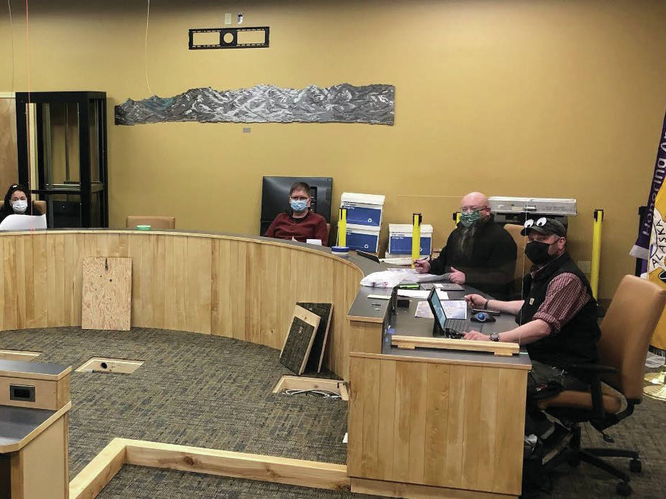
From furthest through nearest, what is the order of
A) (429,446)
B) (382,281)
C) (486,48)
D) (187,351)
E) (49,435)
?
1. (486,48)
2. (187,351)
3. (382,281)
4. (429,446)
5. (49,435)

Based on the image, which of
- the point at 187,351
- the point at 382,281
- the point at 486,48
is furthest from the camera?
the point at 486,48

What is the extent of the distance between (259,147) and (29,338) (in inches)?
125

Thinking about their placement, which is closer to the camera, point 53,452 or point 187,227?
point 53,452

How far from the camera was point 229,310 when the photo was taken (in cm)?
565

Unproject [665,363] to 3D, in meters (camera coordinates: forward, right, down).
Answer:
(4.80, 2.23, 0.76)

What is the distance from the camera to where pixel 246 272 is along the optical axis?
5.53 m

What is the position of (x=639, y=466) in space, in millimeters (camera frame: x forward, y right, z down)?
(3555, 1522, 1077)

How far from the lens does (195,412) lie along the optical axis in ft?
13.7

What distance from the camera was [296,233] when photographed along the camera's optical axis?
249 inches

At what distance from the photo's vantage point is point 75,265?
584cm

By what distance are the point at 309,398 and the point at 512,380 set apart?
1663 mm

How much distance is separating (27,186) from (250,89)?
2.72m

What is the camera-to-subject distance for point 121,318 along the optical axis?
581 cm

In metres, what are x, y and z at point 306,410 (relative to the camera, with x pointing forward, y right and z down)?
(4.23, -0.15, 0.95)

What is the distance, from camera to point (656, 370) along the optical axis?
206 inches

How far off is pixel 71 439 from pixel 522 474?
2.30 meters

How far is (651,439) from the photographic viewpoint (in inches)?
157

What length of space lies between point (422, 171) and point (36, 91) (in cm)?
448

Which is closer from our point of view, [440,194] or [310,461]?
[310,461]

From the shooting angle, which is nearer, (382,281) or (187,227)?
(382,281)

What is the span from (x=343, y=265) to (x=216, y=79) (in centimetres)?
380

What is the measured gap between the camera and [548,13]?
686 cm
